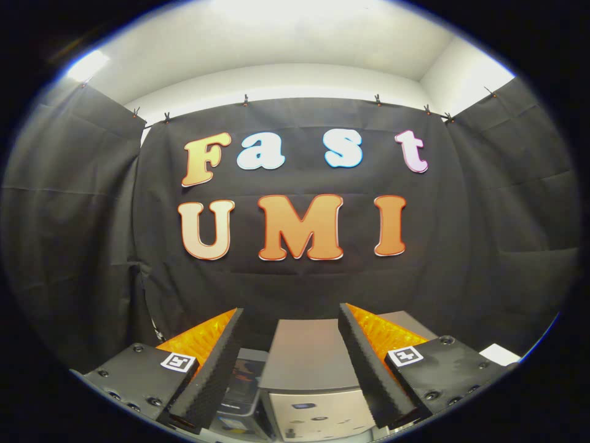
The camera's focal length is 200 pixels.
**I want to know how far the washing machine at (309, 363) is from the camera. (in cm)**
33.8 centimetres.

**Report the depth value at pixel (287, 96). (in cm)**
99.8 centimetres.

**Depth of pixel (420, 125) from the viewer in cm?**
92.6 centimetres.

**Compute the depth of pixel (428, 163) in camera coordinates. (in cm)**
89.6 centimetres.

